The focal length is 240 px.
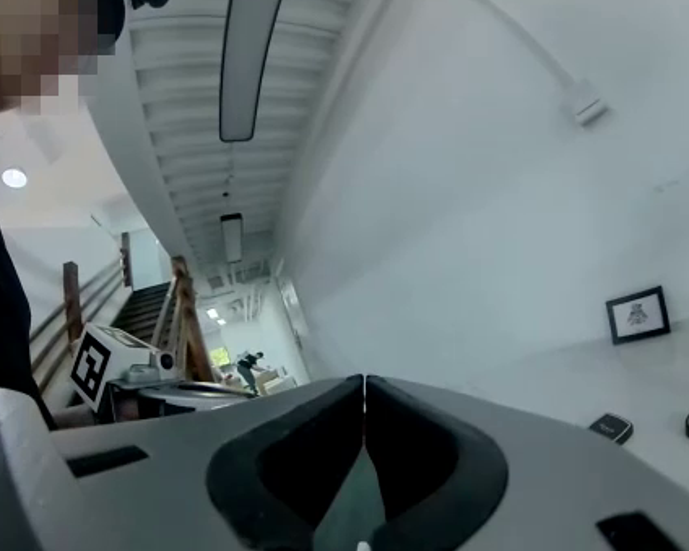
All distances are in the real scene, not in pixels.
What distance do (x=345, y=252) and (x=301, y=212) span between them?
808 millimetres

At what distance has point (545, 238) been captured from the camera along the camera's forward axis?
566mm

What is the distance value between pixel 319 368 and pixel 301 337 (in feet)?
1.915

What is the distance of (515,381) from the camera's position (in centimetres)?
56.0

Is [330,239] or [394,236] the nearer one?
[394,236]

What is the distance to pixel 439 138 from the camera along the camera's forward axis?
781 millimetres

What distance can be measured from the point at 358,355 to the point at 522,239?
155.0cm

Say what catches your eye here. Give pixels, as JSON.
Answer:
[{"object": "compact", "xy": [611, 429]}]

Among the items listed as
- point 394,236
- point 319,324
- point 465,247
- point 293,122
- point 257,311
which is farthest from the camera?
point 257,311

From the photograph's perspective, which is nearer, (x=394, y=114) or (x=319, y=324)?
(x=394, y=114)

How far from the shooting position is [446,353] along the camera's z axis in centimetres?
105.0

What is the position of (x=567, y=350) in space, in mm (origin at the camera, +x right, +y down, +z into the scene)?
(638, 228, 537)

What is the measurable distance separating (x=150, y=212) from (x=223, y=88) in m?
1.414

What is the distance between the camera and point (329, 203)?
5.514 ft

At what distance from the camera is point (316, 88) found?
143.3cm

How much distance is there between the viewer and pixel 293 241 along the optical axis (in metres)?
2.628

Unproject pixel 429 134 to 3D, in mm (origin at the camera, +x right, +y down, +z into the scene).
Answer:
(316, -535, 810)

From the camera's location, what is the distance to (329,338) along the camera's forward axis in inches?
96.23
